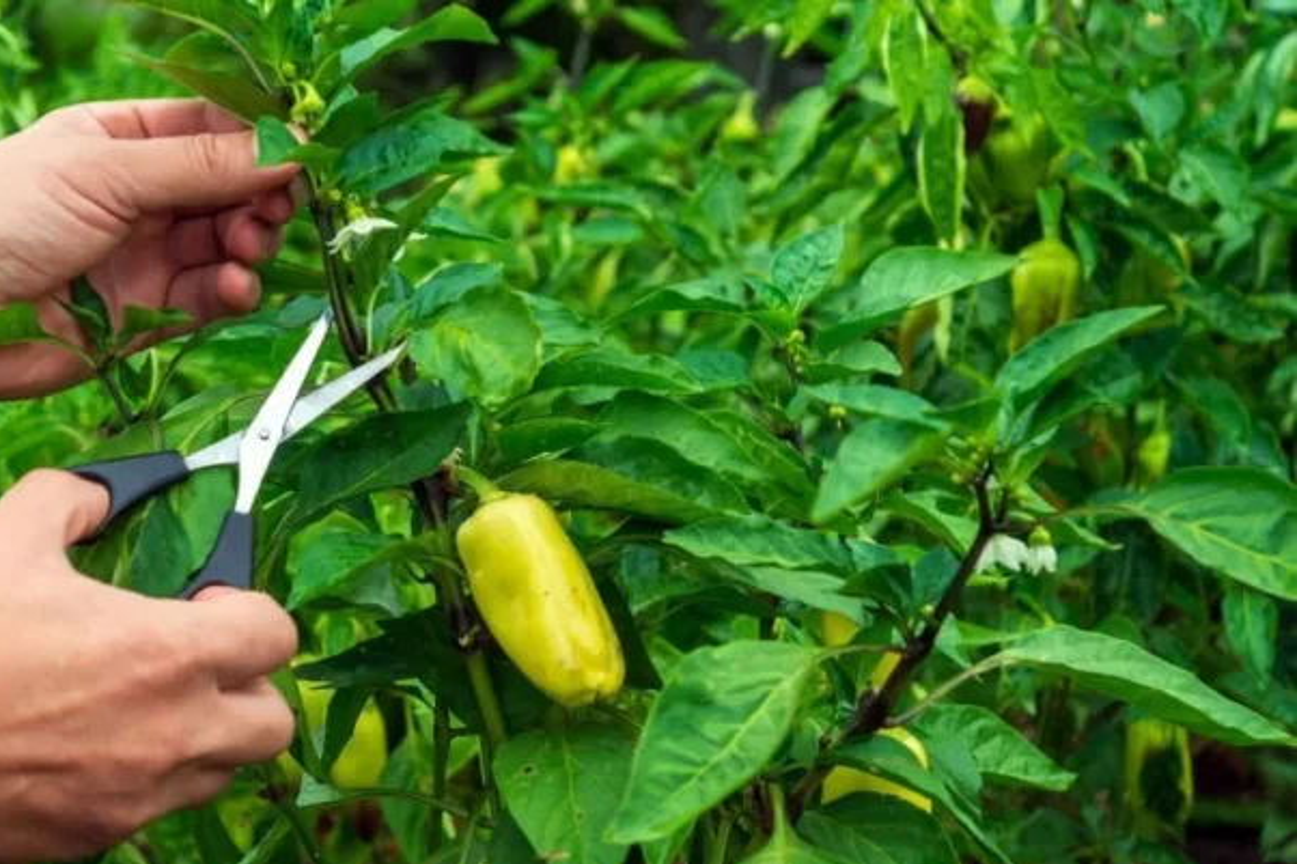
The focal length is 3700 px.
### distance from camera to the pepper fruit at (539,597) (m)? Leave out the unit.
1.048

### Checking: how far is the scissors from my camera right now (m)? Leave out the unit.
1.092

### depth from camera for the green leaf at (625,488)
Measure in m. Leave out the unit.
1.062

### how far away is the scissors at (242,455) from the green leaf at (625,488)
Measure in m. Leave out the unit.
0.116

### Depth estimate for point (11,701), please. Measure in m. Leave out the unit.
0.989

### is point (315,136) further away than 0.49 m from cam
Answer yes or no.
yes

